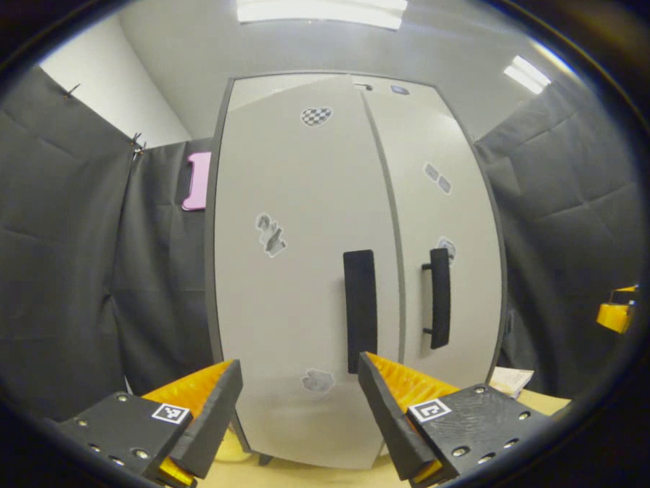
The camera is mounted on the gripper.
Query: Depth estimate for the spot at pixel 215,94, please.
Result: approx. 192.0 cm
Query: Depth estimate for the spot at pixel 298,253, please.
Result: approx. 32.7 cm
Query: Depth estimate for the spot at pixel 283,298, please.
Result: approx. 31.6 cm
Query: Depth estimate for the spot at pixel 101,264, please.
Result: approx. 62.0 cm
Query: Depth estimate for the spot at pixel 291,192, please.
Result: approx. 34.3 cm
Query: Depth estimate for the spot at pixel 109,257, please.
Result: approx. 67.2 cm
